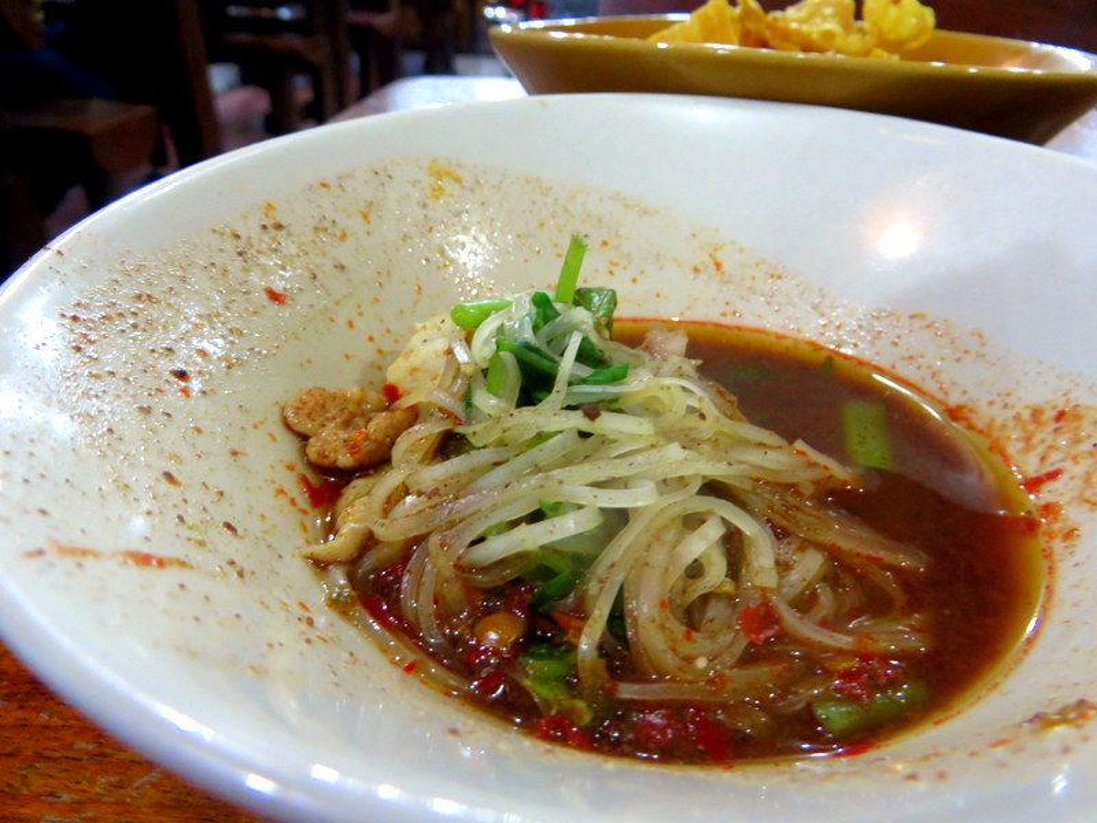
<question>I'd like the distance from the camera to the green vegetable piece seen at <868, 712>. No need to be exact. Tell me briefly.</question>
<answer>Depth: 13 cm.</answer>
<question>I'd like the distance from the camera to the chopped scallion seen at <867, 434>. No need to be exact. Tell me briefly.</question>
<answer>Depth: 18 cm.</answer>
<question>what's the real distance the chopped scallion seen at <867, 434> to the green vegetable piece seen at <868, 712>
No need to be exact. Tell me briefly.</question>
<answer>Approximately 6 cm.</answer>
